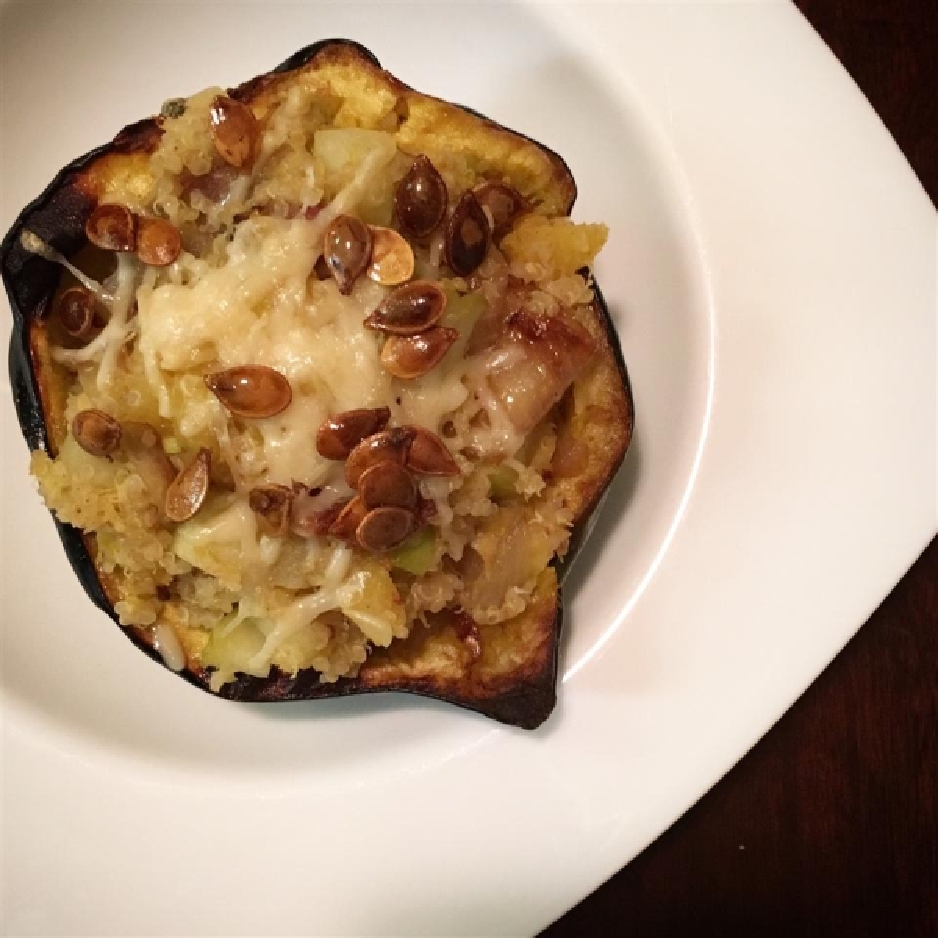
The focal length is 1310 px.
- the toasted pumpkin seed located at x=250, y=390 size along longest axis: 1.6 centimeters
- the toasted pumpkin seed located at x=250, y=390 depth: 23.1 centimeters
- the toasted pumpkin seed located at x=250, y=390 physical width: 0.9 centimeters
